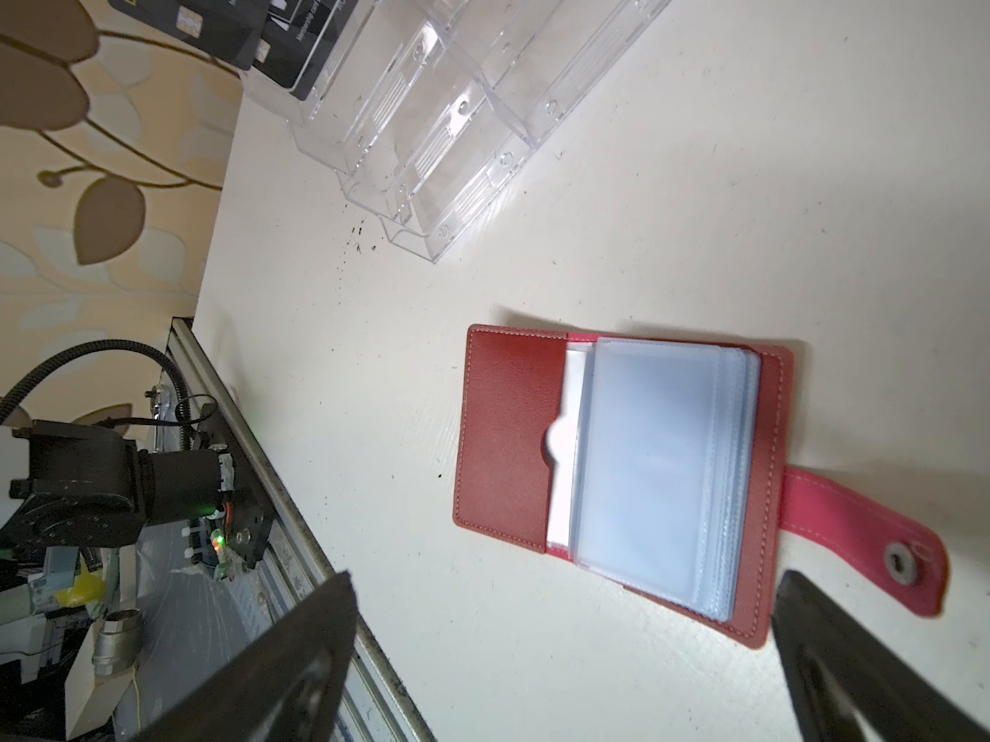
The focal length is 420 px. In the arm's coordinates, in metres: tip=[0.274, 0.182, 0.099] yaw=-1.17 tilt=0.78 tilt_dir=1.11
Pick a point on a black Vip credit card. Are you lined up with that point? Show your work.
Black Vip credit card: at (221, 26)
Spot straight below the gripper: (674, 520)
Gap right in the picture ~ -0.211 m
Gap up in the picture ~ 0.227 m
Picture right, in the arm's axes = (cos(yaw), sin(yaw)) = (cos(-1.17), sin(-1.17)) = (0.390, -0.921)
Picture up, in the arm's axes = (-sin(yaw), cos(yaw)) = (0.921, 0.390)
Move = gap right * picture right + gap up * picture up = -0.211 * (0.390, -0.921) + 0.227 * (0.921, 0.390) = (0.127, 0.283) m
New position = tip + move = (0.274, 0.182) + (0.127, 0.283) = (0.401, 0.465) m
Distance to move = sqrt(0.127**2 + 0.283**2) = 0.310 m
Lined up (within 0.02 m)? 0.310 >= 0.02, so no
